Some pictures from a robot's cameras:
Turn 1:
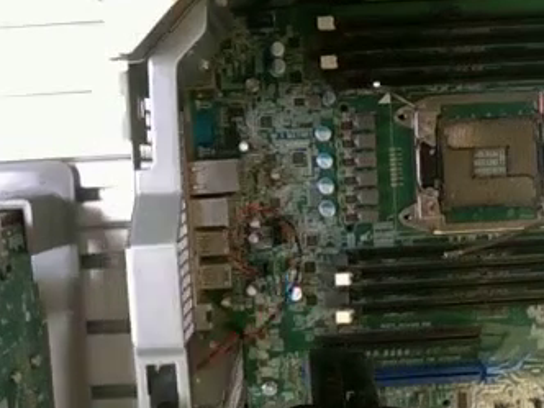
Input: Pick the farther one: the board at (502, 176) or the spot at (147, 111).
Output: the board at (502, 176)
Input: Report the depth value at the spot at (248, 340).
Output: around 14.3 inches
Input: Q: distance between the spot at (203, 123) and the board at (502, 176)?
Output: around 6.5 inches
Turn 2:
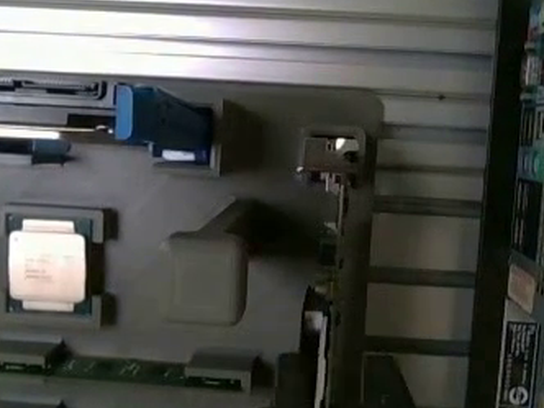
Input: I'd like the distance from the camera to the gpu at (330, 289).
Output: around 10.9 inches
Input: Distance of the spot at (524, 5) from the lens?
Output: around 12.6 inches
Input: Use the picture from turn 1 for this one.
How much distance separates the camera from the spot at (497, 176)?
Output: around 13.8 inches
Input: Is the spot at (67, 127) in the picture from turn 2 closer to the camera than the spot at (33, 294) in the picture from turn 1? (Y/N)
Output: Y
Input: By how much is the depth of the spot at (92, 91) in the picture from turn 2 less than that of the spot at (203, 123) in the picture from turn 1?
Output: 5.9 inches
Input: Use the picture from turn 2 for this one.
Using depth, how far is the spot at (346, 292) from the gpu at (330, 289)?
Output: around 1.7 inches
